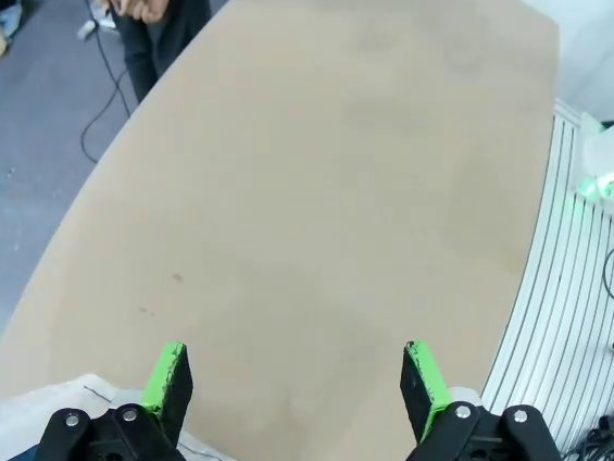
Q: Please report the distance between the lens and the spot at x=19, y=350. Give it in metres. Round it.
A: 0.41 metres.
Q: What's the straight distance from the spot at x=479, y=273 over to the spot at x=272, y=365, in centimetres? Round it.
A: 30 centimetres.
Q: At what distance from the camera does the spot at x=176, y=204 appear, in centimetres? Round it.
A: 49 centimetres.
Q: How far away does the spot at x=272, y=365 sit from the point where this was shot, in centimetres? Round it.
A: 45 centimetres.
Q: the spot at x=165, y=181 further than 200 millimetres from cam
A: Yes.
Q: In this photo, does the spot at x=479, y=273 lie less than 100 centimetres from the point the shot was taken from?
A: Yes.
